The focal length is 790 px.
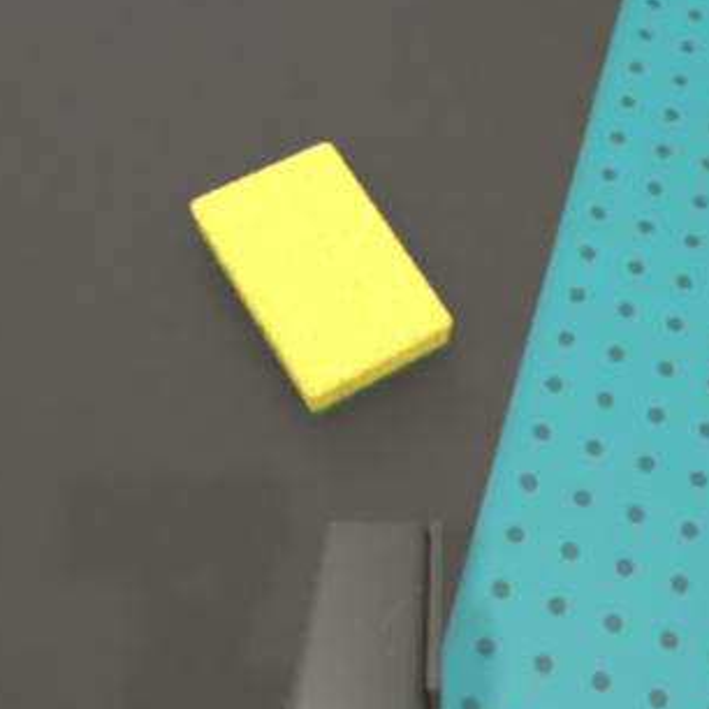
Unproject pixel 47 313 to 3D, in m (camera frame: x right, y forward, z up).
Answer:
(-0.138, 0.385, 0.016)

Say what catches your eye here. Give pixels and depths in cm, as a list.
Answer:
- sponge (323,276): 36.3 cm

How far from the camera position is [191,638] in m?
0.320

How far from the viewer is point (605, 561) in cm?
33.2

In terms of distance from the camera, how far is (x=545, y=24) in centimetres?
46.1

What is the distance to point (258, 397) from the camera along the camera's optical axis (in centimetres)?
36.6

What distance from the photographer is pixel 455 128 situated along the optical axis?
16.93 inches

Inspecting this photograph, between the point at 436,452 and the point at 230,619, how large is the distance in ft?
0.372

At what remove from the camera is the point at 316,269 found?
364 mm

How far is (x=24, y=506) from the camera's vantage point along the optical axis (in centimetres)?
34.6

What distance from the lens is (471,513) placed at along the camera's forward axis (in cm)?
34.0

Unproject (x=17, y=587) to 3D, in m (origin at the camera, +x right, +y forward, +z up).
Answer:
(-0.136, 0.331, -0.096)
